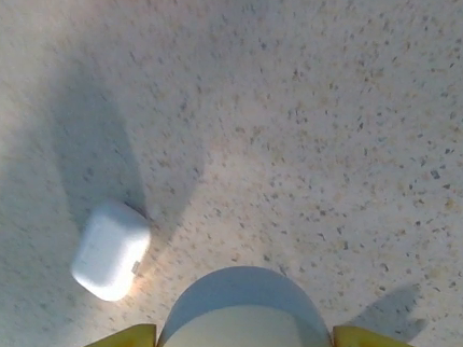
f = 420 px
[INFO] the smaller white case at pixel 116,237 width across: 4.1 centimeters
[INFO] the smaller white case at pixel 116,237 range from camera: 25.6 centimeters
